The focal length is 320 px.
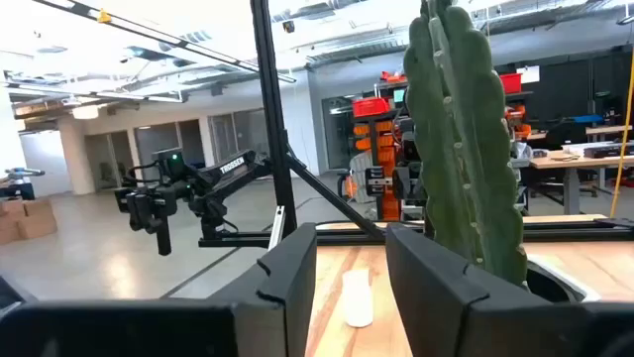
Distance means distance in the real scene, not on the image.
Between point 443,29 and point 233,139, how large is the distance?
5.107 meters

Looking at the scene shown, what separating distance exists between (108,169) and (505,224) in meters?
5.982

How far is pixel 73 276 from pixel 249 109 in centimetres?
314.2

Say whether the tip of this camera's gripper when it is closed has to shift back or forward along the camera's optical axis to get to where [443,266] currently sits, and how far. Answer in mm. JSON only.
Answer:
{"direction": "back", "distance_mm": 37}

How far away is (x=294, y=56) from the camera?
15.840ft

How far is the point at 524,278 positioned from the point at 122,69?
5703 mm

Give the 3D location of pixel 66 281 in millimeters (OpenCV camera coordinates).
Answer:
(-2285, 925, 2900)

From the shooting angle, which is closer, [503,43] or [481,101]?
[481,101]

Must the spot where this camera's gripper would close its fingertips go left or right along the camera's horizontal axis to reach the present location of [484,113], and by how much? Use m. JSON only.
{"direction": "right", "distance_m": 0.102}

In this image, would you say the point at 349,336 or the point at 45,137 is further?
the point at 45,137

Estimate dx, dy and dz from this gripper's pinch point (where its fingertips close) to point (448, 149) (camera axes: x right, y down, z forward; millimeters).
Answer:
(86, -41, 127)

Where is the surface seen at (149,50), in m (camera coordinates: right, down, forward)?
(-2.275, -1.755, 4.313)

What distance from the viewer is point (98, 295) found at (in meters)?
2.554

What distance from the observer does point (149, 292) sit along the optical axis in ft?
8.228

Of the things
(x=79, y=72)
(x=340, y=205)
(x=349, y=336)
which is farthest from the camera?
(x=79, y=72)

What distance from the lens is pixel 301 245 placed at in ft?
0.278

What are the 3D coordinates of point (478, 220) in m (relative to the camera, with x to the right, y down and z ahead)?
(0.114, 0.029, 0.226)

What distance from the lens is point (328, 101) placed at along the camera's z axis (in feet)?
16.082

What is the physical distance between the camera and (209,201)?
85.4cm

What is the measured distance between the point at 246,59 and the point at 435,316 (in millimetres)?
5248

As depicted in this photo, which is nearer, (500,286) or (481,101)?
(500,286)

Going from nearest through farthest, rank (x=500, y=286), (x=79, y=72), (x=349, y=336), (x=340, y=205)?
1. (x=500, y=286)
2. (x=349, y=336)
3. (x=340, y=205)
4. (x=79, y=72)

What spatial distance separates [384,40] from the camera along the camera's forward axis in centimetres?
462.3

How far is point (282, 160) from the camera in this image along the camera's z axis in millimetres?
773

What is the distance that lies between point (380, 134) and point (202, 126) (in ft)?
11.427

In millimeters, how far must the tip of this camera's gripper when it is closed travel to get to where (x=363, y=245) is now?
675

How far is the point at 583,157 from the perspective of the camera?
1701 millimetres
